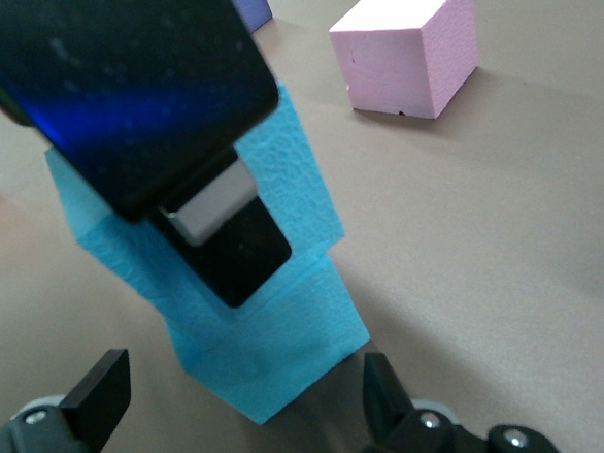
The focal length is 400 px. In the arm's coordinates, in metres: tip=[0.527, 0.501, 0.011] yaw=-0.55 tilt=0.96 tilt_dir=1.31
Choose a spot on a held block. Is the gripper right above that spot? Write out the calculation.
Held block: at (300, 172)
Spot straight below the gripper: (250, 360)
Gap right in the image: about 0.049 m
Gap up in the image: about 0.016 m
Image right, in the arm's axes = (cos(yaw), sin(yaw)) = (cos(-0.55), sin(-0.55)) = (0.853, -0.523)
Image up, in the arm's axes = (-sin(yaw), cos(yaw)) = (0.523, 0.853)
Move = gap right * image right + gap up * image up = 0.049 * (0.853, -0.523) + 0.016 * (0.523, 0.853) = (0.050, -0.012) m
Goal = tip + move = (0.527, 0.501) + (0.050, -0.012) = (0.577, 0.489) m
Length of the move = sqrt(0.050^2 + (-0.012)^2) = 0.051 m
Lined up (within 0.02 m)? 0.051 >= 0.02, so no
